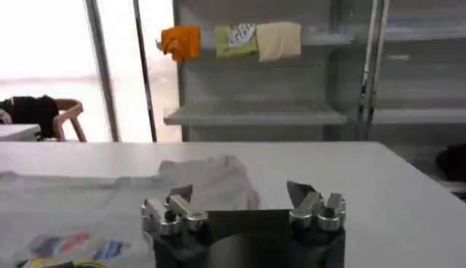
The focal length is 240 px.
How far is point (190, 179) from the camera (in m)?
0.47
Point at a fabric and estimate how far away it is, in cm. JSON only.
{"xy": [279, 34], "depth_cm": 106.8}
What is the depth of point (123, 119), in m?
1.95
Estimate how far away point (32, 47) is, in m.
1.89
